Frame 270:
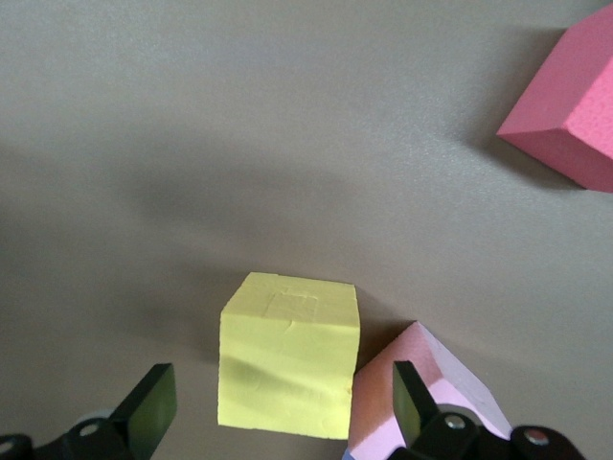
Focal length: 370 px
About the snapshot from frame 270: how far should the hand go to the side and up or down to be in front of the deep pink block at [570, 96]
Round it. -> Right by 11 centimeters and up by 11 centimeters.
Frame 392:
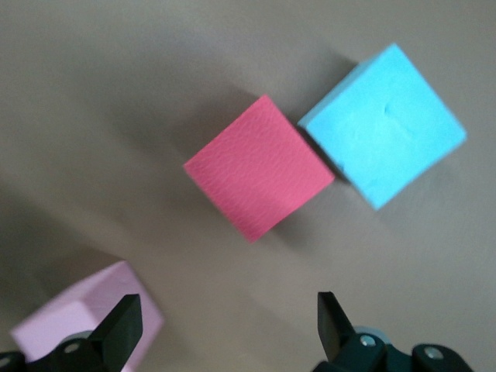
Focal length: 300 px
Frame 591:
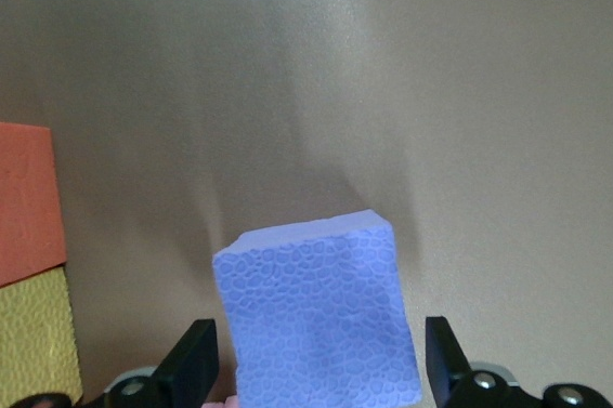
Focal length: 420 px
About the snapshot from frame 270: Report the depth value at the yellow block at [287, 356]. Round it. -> Roughly 16 centimeters.
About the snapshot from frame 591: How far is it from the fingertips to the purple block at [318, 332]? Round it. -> Roughly 3 centimeters.
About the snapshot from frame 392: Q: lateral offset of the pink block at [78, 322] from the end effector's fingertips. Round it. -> Left by 10 centimeters.
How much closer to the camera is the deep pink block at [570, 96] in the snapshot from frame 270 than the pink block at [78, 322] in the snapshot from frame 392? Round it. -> 5 centimeters.
